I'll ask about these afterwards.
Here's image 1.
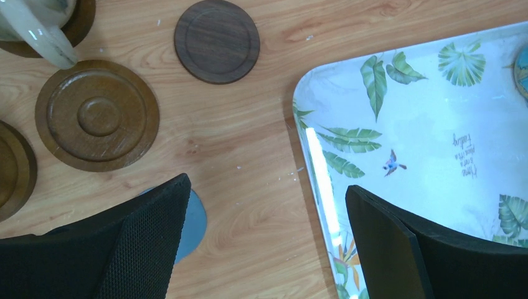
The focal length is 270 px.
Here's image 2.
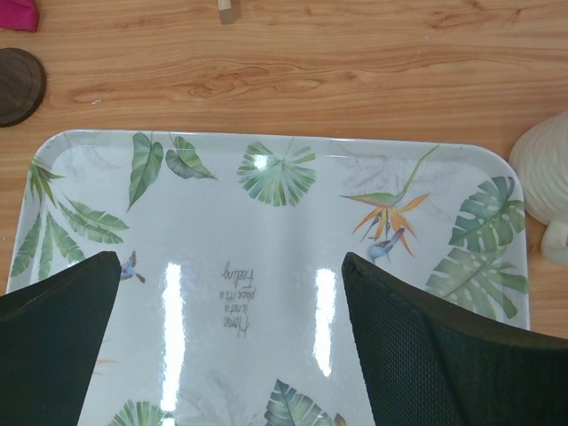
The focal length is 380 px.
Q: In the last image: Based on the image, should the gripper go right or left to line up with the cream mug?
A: right
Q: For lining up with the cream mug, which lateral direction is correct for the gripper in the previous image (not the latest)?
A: left
